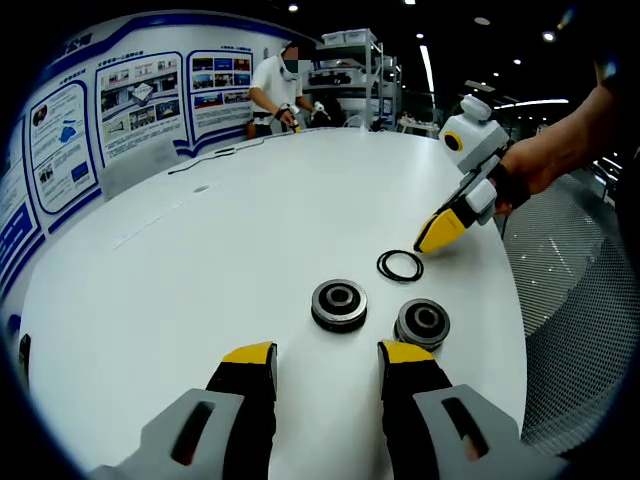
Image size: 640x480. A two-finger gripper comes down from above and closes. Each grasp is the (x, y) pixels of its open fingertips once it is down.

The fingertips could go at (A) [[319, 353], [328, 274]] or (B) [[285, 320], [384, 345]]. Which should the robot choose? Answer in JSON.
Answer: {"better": "A", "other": "slips"}

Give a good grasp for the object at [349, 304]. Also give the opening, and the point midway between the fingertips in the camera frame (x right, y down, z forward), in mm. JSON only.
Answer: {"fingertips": [[300, 307], [378, 310]], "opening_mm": 63, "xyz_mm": [12, 51, 165]}

